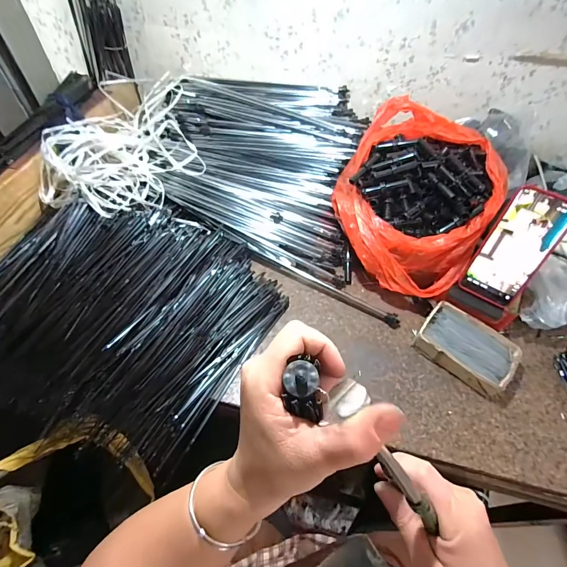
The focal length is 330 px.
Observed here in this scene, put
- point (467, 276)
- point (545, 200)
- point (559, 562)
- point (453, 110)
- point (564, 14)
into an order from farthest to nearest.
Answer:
1. point (559, 562)
2. point (453, 110)
3. point (564, 14)
4. point (467, 276)
5. point (545, 200)

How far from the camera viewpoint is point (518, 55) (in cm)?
61.5

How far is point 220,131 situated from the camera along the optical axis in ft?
2.266

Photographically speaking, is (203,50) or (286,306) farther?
(203,50)

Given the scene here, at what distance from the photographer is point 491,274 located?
1.599 ft

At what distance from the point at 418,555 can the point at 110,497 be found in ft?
2.107

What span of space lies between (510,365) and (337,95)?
626 mm

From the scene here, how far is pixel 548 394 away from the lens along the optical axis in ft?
1.579

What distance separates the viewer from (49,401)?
438mm

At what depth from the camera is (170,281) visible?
20.06 inches

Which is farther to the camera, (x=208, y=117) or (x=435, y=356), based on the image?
(x=208, y=117)

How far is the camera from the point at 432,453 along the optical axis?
0.427 meters

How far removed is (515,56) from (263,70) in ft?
1.626

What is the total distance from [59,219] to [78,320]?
0.622ft

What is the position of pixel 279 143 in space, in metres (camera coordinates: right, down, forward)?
(-0.009, -0.292, 0.684)

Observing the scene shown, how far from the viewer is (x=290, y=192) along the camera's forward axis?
2.160 feet

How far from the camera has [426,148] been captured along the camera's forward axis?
1.766 ft

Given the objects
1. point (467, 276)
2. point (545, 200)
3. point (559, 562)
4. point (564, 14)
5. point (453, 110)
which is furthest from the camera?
point (559, 562)

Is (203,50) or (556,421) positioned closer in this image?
(556,421)

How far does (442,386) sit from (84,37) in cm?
93.2

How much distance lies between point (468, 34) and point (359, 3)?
20.7 cm

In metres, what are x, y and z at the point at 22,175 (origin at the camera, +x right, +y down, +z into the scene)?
(-0.432, -0.178, 0.544)

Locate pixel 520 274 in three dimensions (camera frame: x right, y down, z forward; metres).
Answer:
(0.340, -0.014, 0.472)
